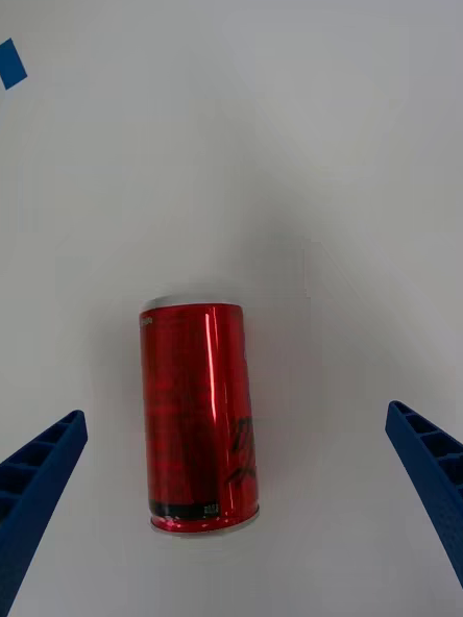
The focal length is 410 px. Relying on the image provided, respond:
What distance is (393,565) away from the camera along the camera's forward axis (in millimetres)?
200

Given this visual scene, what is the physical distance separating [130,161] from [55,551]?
23.9 centimetres

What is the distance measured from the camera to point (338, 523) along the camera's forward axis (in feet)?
0.68

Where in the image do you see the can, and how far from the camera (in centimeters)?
(198,415), 18.0 centimeters

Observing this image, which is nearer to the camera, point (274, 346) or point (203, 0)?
point (274, 346)

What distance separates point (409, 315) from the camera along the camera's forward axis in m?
0.21

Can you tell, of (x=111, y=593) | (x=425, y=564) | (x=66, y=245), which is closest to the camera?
(x=425, y=564)

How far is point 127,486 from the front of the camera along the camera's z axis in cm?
23.3

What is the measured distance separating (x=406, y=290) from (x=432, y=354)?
3.6 centimetres

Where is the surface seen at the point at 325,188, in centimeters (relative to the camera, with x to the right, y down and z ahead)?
(5.4, -6.9, 23.3)

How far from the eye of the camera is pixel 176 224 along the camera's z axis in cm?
24.9

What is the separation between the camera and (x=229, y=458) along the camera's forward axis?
18.0 cm

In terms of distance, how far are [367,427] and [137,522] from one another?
137 millimetres

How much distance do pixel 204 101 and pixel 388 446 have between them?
0.23 m

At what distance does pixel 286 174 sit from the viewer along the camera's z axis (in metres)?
0.24

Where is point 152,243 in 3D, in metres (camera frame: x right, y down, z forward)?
(-0.048, -0.040, 0.251)

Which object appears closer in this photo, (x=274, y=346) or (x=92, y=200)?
(x=274, y=346)

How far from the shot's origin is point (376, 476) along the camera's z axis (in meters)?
0.21
